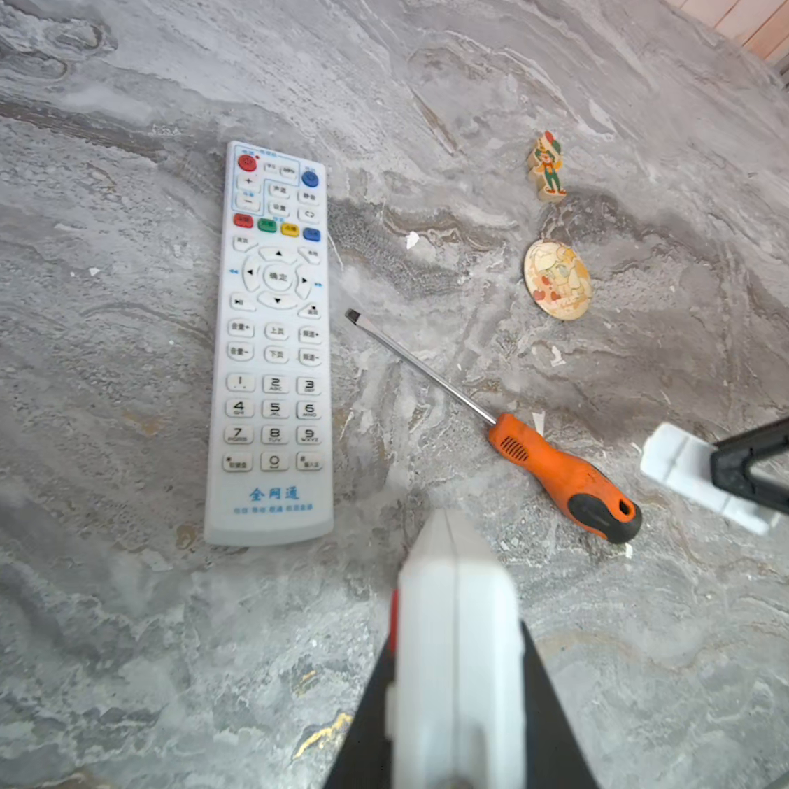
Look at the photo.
* **the white remote control end-to-end length:** 180 mm
* **range to the screwdriver:** 260 mm
* **less depth (the white remote control vs the round wooden disc):** The white remote control
* **3D dist the round wooden disc @ (554,268) to the white remote control @ (269,464):** 225 mm
